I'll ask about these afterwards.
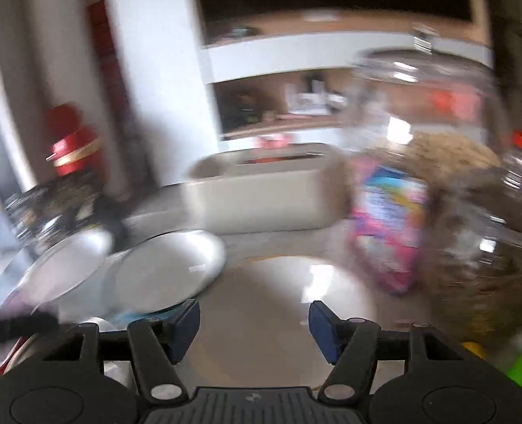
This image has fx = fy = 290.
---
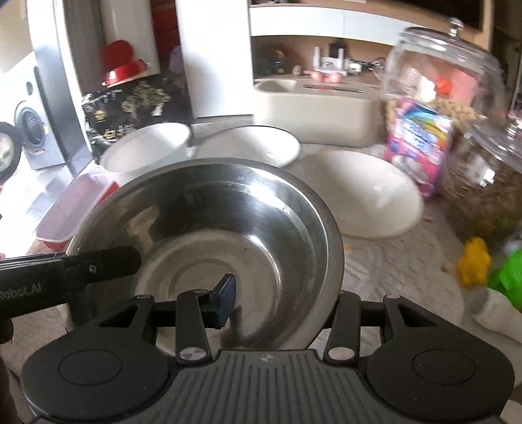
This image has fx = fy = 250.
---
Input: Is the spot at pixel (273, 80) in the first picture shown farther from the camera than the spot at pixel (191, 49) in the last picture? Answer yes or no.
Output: yes
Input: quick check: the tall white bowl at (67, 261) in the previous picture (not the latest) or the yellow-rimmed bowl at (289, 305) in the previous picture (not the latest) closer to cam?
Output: the yellow-rimmed bowl
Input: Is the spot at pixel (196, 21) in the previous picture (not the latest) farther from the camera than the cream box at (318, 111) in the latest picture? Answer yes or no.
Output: yes
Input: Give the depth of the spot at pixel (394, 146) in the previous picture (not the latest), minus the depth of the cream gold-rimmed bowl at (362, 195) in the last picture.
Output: 0.064 metres
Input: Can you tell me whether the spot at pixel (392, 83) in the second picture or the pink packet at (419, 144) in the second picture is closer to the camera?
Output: the pink packet at (419, 144) in the second picture
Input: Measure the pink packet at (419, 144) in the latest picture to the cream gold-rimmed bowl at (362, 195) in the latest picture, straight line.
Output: 0.145 metres
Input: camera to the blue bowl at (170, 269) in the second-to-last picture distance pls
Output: 0.359 metres
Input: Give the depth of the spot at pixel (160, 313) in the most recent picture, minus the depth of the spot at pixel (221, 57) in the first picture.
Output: -1.330 metres
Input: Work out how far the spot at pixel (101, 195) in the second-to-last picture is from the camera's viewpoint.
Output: 0.449 metres
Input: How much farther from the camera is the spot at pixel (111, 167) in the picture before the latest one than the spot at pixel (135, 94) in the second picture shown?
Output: 1.216 metres
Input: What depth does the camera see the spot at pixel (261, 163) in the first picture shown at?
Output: 0.443 metres
